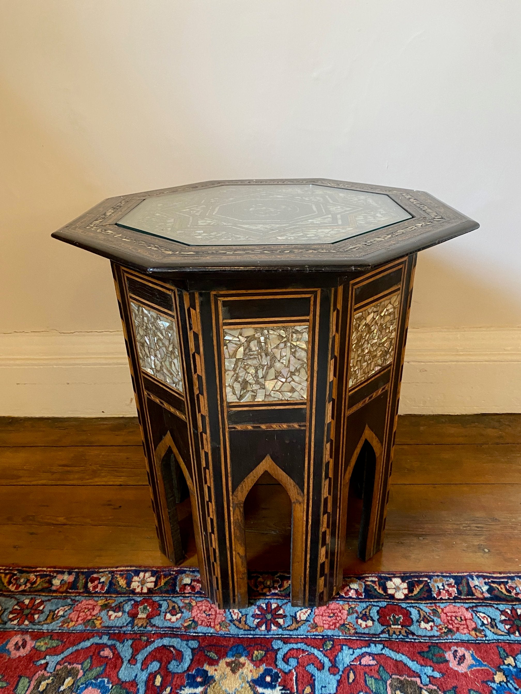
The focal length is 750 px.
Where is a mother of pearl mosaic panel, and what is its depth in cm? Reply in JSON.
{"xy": [373, 339], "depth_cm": 81.9}
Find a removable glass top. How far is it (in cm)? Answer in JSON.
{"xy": [262, 214], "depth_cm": 84.4}
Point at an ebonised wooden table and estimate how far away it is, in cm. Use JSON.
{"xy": [268, 356], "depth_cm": 76.3}
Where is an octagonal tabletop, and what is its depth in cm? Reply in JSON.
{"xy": [265, 228], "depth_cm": 78.6}
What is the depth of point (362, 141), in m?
1.116
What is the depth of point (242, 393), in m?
0.780
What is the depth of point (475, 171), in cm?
113.8
